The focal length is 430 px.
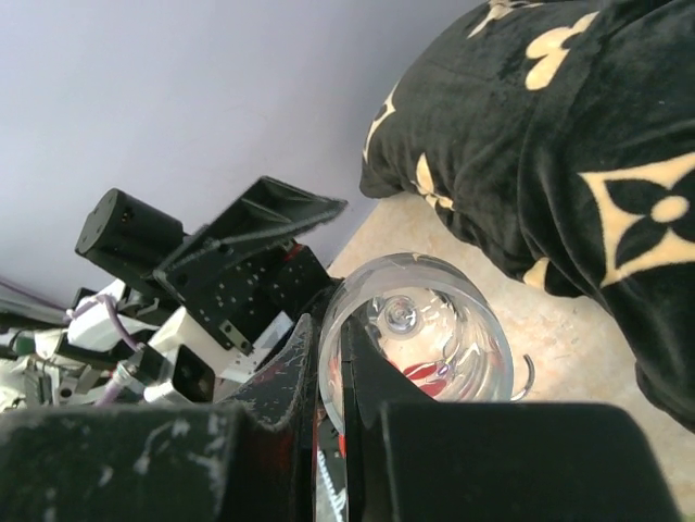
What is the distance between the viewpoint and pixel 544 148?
1.355ft

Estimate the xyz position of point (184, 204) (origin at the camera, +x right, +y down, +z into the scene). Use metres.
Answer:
(-0.327, -0.119, 0.849)

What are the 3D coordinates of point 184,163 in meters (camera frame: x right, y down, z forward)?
(-0.309, -0.191, 0.801)

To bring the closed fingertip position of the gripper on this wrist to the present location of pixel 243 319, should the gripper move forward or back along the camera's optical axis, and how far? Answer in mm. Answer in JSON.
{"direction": "forward", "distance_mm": 174}

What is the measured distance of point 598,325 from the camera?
0.51 meters

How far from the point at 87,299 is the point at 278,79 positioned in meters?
0.49

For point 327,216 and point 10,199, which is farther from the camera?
point 10,199

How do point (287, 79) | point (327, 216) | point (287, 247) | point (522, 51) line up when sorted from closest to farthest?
point (327, 216) → point (287, 247) → point (522, 51) → point (287, 79)

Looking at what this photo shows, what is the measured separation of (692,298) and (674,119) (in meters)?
0.14

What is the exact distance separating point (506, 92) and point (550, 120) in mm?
81

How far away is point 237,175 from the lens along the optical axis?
2.779ft

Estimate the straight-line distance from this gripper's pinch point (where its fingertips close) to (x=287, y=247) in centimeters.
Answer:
20.4

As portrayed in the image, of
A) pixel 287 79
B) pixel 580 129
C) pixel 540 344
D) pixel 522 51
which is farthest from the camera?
pixel 287 79

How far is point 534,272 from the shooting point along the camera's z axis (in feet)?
1.62

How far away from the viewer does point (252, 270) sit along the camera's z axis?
0.32 metres

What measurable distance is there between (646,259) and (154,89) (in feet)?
2.42

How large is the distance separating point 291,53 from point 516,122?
0.46 metres

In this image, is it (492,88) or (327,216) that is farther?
(492,88)

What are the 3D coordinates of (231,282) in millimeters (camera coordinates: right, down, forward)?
(-83, 13, 306)

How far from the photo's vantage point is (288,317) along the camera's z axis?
1.120 ft

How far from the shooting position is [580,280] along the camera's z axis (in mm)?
431

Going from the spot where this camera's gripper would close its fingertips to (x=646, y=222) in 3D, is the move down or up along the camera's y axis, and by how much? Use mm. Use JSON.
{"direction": "up", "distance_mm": 54}

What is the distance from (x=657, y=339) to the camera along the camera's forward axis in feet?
1.12

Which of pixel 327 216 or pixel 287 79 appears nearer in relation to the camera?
pixel 327 216

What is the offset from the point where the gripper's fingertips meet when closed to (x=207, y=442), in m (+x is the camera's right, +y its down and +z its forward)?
(-0.007, -0.007, -0.117)

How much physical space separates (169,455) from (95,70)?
2.681ft

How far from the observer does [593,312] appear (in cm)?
52.2
